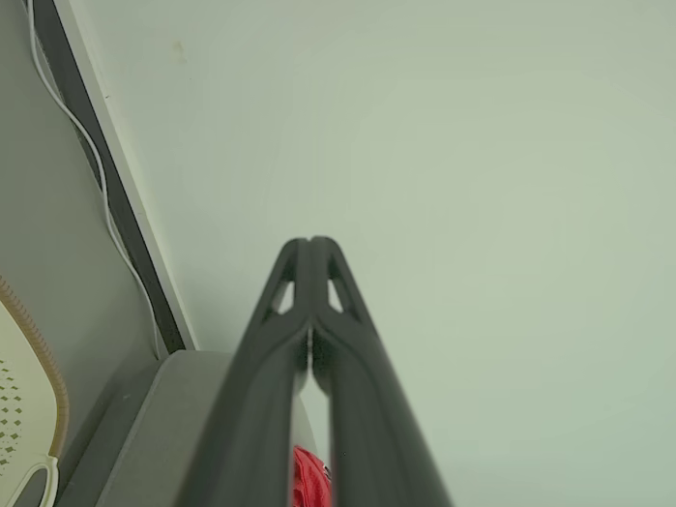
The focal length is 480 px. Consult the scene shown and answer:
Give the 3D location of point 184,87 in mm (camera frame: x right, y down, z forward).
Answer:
(-202, -219, 597)

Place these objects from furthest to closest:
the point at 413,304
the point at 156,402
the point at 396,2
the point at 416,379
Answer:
the point at 416,379 > the point at 413,304 > the point at 156,402 > the point at 396,2

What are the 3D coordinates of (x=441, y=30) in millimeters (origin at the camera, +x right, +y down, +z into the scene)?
(116, -252, 533)

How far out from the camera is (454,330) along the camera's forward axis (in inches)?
33.33

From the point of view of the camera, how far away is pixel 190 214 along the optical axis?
2.408 ft

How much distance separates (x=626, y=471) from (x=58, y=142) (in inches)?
47.71

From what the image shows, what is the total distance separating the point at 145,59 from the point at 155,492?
0.531 m

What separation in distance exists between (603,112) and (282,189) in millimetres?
418

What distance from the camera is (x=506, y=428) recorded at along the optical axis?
1006mm

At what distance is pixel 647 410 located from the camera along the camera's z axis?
35.69 inches

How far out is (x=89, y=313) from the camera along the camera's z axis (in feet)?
2.176

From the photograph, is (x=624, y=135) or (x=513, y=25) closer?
(x=513, y=25)

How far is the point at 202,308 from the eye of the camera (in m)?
0.872

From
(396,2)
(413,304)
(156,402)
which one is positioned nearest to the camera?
(396,2)

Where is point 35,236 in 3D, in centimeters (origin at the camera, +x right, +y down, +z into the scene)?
(-38.0, -2.0, 55.8)

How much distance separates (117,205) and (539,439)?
0.925 metres

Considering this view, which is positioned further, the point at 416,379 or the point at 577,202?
the point at 416,379

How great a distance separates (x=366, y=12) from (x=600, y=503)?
116.9 cm

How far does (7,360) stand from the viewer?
0.417 metres

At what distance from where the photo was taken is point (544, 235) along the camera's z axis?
702mm

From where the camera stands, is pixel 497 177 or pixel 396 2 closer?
pixel 396 2

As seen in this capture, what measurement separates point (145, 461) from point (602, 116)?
0.692 meters

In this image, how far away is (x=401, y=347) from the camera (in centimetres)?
89.1
